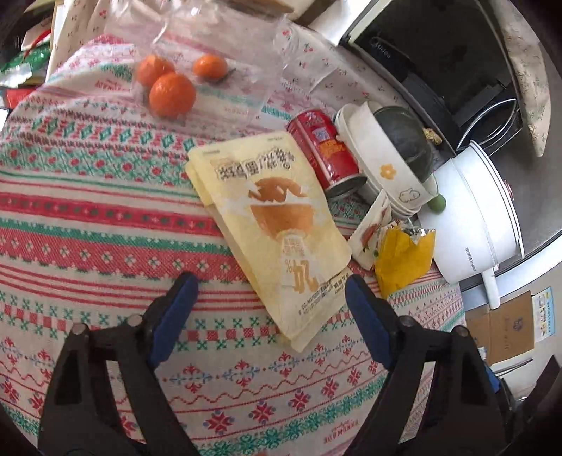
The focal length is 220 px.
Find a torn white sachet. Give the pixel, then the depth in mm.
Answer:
(372, 228), 198 mm

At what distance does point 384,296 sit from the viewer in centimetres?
19.3

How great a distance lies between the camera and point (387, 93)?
28.5 cm

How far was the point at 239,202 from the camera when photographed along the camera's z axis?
133mm

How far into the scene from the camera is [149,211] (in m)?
0.115

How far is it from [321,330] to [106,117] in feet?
0.781

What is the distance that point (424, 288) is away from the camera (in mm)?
262

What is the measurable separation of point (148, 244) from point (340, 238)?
0.141 metres

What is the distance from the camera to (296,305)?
130 mm

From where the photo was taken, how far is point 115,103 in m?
0.120

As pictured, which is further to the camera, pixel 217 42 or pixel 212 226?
pixel 217 42

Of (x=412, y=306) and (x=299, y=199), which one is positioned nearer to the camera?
(x=299, y=199)

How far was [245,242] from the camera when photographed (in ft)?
0.406

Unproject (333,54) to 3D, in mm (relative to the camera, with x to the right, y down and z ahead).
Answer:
(82, -255, 237)

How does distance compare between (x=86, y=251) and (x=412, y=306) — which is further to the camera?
(x=412, y=306)

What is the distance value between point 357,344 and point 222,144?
0.193 meters

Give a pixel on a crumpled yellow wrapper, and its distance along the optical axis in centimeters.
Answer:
(404, 258), 18.9 centimeters

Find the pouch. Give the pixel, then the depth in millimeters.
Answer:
(277, 225), 144 millimeters

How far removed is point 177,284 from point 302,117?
0.180m

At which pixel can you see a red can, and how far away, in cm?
[325, 147], 17.8 cm

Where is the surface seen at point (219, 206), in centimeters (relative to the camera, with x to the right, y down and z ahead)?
(-3.6, -1.3, 12.3)
